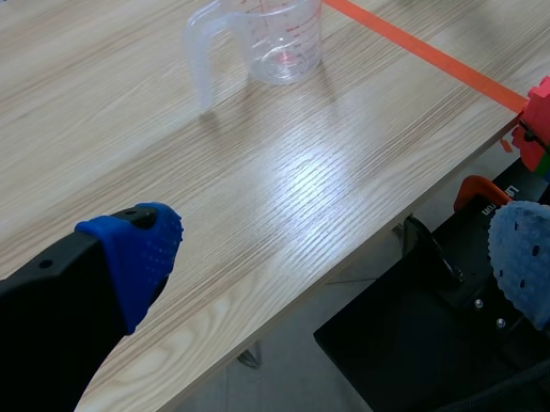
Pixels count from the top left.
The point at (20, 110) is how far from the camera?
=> Approximately 45.0 cm.
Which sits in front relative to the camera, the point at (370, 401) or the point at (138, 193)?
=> Should be the point at (138, 193).
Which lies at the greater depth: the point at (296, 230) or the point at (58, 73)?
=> The point at (58, 73), by depth.
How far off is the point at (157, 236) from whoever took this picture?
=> 10.6 cm from the camera.
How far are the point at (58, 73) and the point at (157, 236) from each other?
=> Around 45.4 cm.
